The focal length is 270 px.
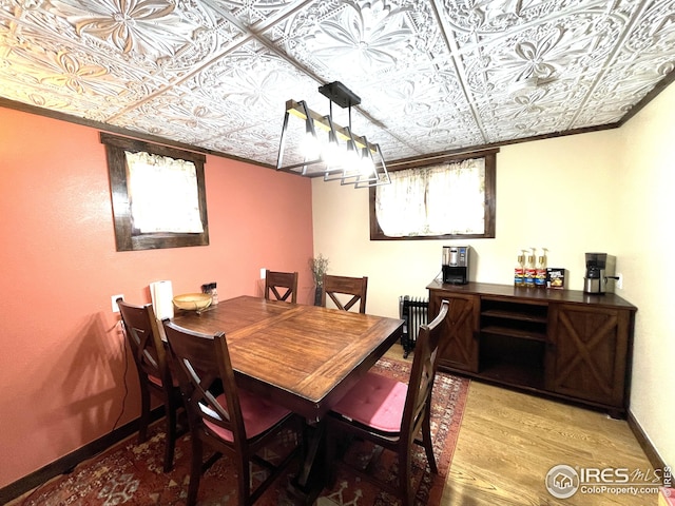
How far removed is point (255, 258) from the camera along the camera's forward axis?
3.13 metres

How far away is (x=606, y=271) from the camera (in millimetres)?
2270

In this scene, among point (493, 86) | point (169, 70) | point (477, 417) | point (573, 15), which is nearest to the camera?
point (573, 15)

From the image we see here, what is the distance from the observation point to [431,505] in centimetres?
141

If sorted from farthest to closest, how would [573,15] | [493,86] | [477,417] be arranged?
[477,417] → [493,86] → [573,15]

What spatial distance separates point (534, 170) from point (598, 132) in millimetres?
502

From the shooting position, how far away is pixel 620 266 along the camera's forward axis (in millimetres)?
2160

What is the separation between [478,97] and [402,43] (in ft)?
2.61

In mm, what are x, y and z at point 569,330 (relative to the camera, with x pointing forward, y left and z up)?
(2117, -1845, -618)

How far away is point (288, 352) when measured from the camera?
1.46m

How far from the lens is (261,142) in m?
2.46

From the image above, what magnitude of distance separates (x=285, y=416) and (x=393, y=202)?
2602 mm

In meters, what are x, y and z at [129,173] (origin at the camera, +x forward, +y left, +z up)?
(2.06, 1.62, 0.62)

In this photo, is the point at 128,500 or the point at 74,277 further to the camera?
the point at 74,277

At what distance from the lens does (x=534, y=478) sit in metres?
1.56

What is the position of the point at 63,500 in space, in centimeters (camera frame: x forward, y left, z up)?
(152, 157, -142)

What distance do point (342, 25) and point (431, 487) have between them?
2343 millimetres

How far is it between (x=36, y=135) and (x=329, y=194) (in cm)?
280

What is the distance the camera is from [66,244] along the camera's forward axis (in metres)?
1.75

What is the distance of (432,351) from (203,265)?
2.22 m

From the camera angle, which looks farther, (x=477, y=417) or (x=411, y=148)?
(x=411, y=148)

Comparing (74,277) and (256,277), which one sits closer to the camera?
(74,277)

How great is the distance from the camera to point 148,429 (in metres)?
2.06
